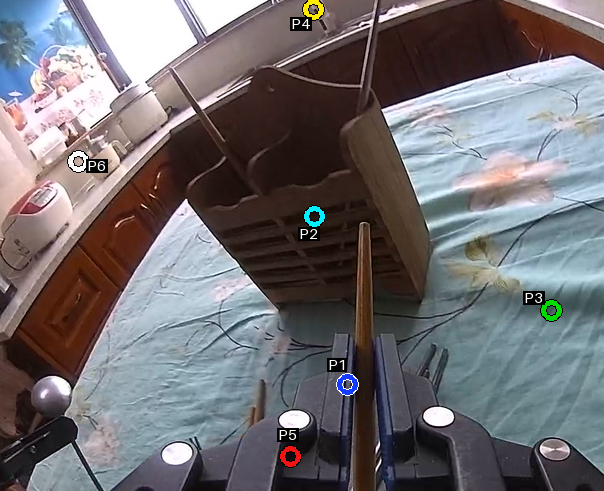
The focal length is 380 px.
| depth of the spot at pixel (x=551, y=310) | 19.5 cm |
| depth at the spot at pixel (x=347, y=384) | 9.3 cm |
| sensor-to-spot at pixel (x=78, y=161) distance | 167.5 cm |
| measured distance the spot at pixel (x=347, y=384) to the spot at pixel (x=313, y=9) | 178.3 cm |
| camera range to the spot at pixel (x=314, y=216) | 24.6 cm |
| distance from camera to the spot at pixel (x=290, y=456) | 7.1 cm |
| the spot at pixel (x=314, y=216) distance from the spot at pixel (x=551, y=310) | 16.3 cm |
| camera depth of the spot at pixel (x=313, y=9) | 149.5 cm |
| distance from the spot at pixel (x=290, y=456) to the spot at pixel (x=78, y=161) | 202.7 cm |
